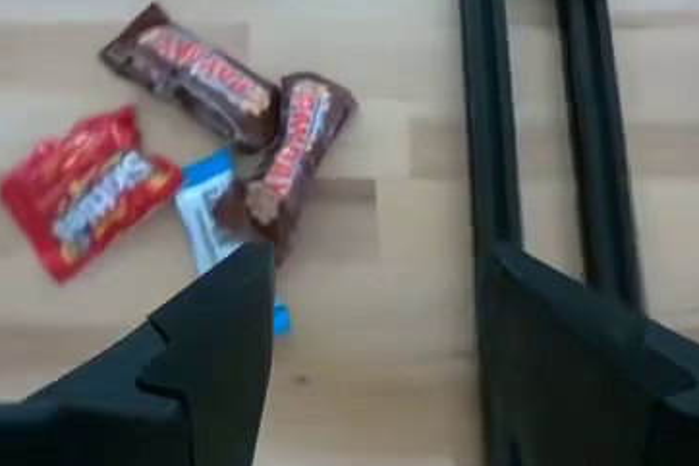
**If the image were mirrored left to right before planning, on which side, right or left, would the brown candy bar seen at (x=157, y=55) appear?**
right

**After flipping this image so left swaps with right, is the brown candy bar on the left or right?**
right

